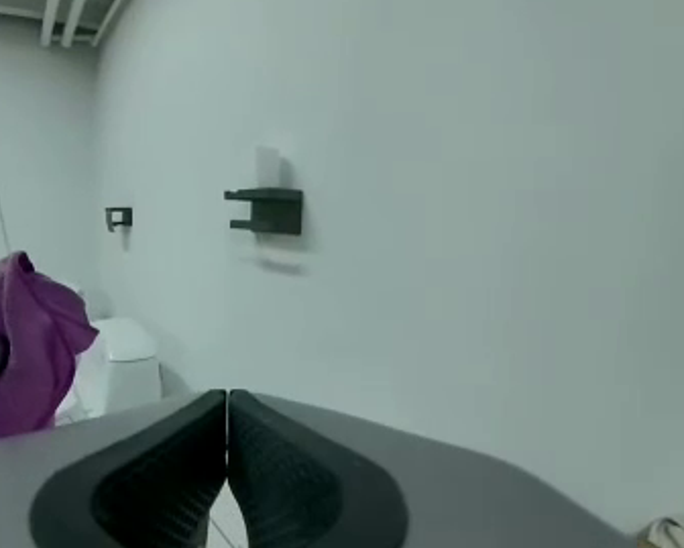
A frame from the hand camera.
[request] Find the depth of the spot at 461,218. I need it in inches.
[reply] 18.7 in
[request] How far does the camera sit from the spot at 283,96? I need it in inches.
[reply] 24.9 in
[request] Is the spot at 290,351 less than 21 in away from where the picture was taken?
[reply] no
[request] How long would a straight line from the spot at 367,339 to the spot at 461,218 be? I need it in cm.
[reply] 26.3 cm
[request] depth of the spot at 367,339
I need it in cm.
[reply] 58.7 cm
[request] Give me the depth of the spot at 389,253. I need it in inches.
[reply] 21.5 in
